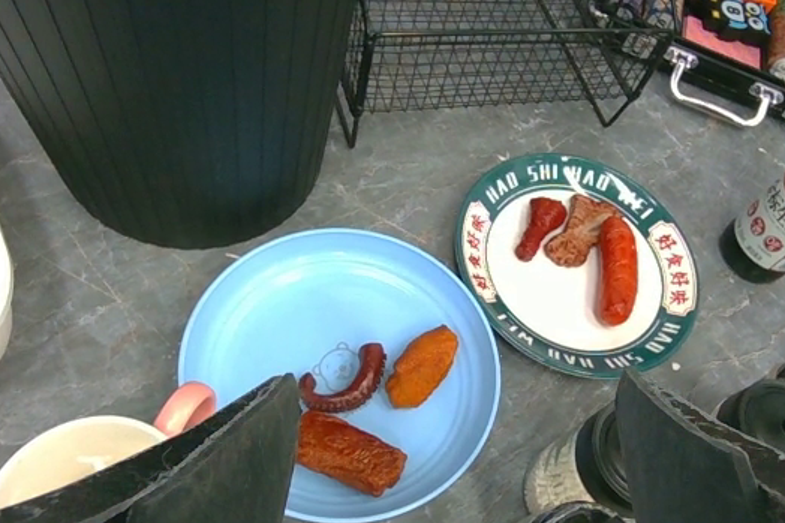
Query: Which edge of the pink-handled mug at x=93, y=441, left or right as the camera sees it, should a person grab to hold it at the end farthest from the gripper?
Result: left
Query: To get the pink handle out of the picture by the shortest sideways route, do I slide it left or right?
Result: left
